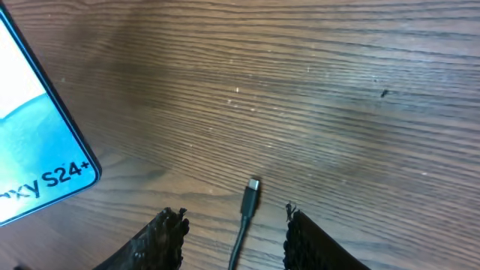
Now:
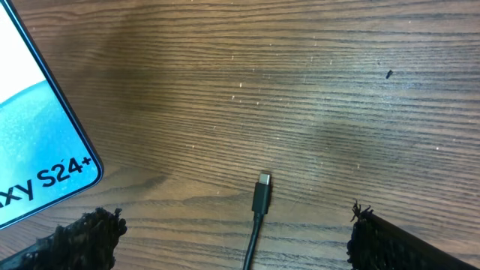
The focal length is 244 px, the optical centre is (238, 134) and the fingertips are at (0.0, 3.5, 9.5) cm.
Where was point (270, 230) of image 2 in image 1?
[256, 231]
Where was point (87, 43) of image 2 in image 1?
[97, 34]
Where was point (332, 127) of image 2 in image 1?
[322, 141]
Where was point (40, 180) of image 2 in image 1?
[45, 181]
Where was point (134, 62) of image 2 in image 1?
[139, 57]
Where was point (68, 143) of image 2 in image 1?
[68, 149]
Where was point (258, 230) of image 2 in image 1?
[245, 230]
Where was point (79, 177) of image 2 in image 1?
[78, 179]
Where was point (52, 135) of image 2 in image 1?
[54, 142]
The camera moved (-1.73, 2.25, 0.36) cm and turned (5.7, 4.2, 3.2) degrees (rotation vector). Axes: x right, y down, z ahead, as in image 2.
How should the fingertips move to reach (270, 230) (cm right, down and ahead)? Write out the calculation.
Same point in image 1: (256, 231)
Lens distortion: small
Corrected for the turn = (256, 231) rotated by (-5.7, -4.2, -3.2) degrees = (245, 259)
Disparity in y = 259 - 230 = 29 px
Pixels from centre = 259 - 134 = 125 px
Depth = (focal length * move down - pixels from centre * move ahead) / disparity = (244 * 2.25 - 125 * 0.36) / 29 = (549 - 45) / 29 = 504 / 29 = 17.4 cm
Right of the camera = (x - centre x) * depth / focal length = (270 - 238) * 17.4 / 244 = 2.3 cm
Down from the camera = (y - centre y) * depth / focal length = (230 - 134) * 17.4 / 244 = 6.8 cm
From the fingertips = (right, down, depth) - fingertips = (2.3, 6.8, 17.4) - (0.0, 3.5, 9.5) = (2.3, 3.3, 7.9) cm
Between the fingers? no
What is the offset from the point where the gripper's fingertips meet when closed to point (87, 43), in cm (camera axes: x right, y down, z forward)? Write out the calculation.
Same point in image 1: (97, 34)
Lens distortion: small
Corrected for the turn = (97, 34) rotated by (-5.7, -4.2, -3.2) degrees = (73, 66)
Disparity in y = 66 - 43 = 23 px
Pixels from centre = 66 - 134 = -68 px
Depth = (focal length * move down - pixels from centre * move ahead) / disparity = (244 * 2.25 - (-68) * 0.36) / 23 = (549 - (-24.48)) / 23 = 573.48 / 23 = 24.9 cm
Right of the camera = (x - centre x) * depth / focal length = (87 - 238) * 24.9 / 244 = -15.4 cm
Down from the camera = (y - centre y) * depth / focal length = (43 - 134) * 24.9 / 244 = -9.3 cm
From the fingertips = (right, down, depth) - fingertips = (-15.4, -9.3, 24.9) - (0.0, 3.5, 9.5) = (-15.4, -12.8, 15.4) cm
Between the fingers? no
